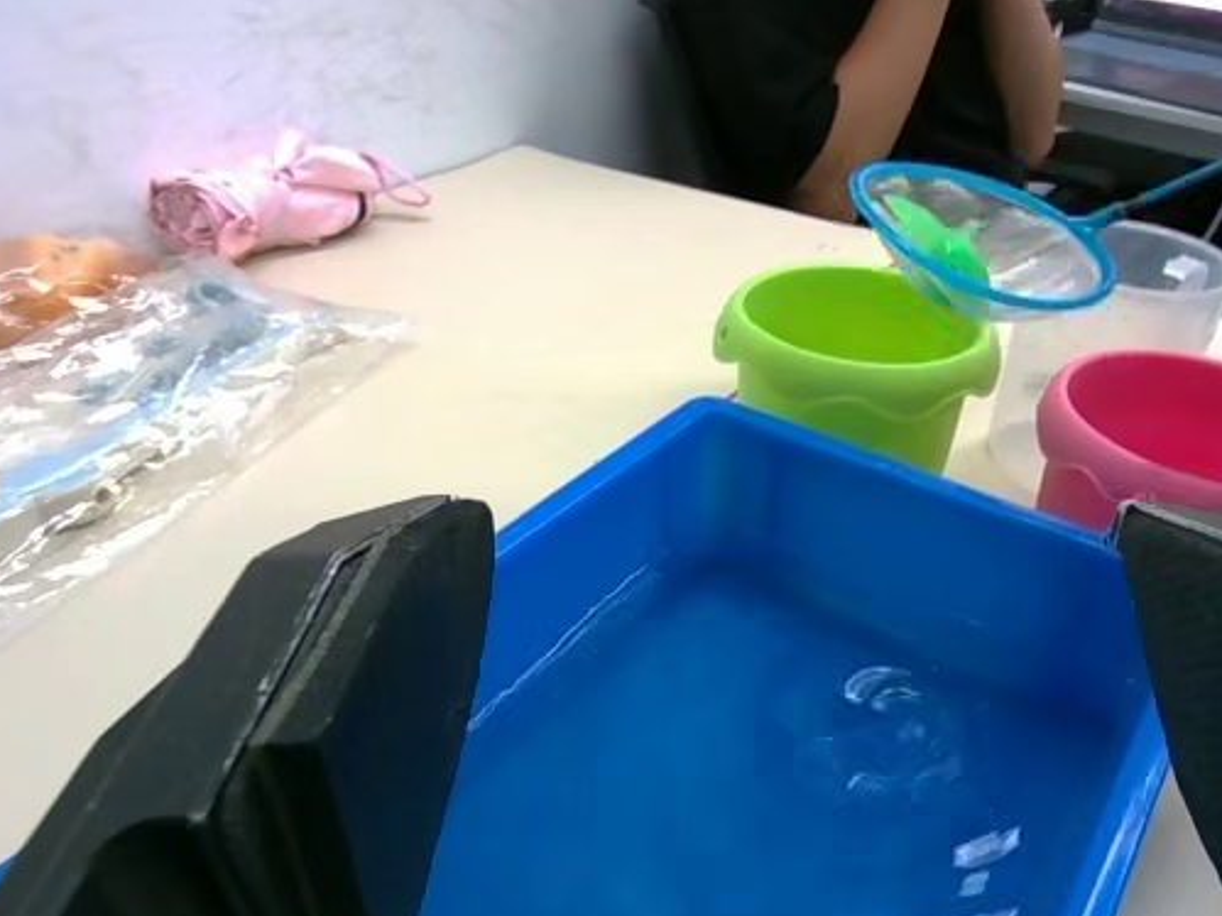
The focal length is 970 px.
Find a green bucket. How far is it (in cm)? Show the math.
Position in the image: (838, 373)
Edges: (728, 304), (981, 396)
Size in pixels = √((981 − 728)² + (396 − 304)²) = 269 px
Actual size ≈ 10.8 cm
Distance = focal length × actual size / size in pixels = 970 × 10.8 / 269 = 38.9 cm
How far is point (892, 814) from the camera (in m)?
0.295
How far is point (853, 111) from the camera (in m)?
0.914
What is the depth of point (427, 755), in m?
0.078
